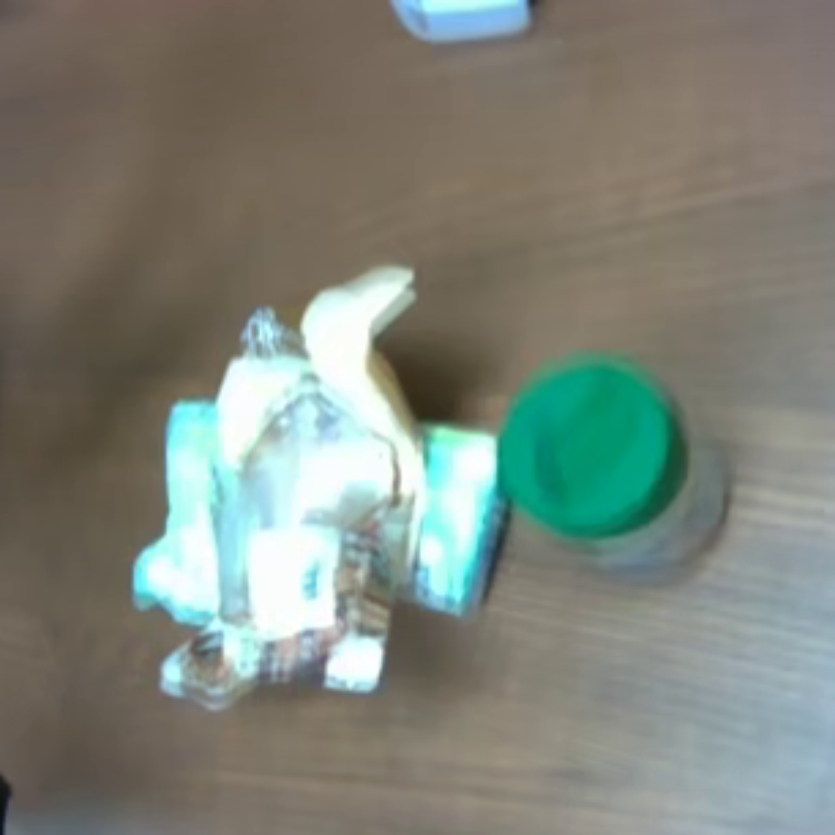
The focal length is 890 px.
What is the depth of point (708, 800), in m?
0.341
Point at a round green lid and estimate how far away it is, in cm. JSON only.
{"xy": [593, 448], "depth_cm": 31.3}
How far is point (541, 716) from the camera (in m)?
0.383
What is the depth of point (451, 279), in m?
0.475
